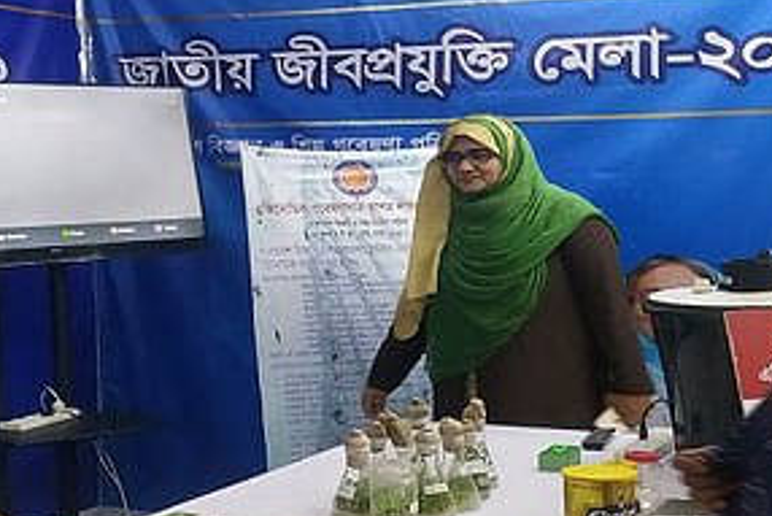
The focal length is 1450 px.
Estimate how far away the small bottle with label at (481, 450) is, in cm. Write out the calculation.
Endpoints: (468, 402), (489, 497)
Actual size ~ 18.1 cm
Size in pixels = sqrt((489 - 468)**2 + (497 - 402)**2) = 97 px
Distance from the camera = focal length * actual size / size in pixels = 1450 * 18.1 / 97 = 270.6 cm
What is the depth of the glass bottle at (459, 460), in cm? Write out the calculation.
Endpoints: (448, 419), (469, 511)
Actual size ~ 16.9 cm
Size in pixels = sqrt((469 - 448)**2 + (511 - 419)**2) = 94 px
Distance from the camera = focal length * actual size / size in pixels = 1450 * 16.9 / 94 = 260.7 cm
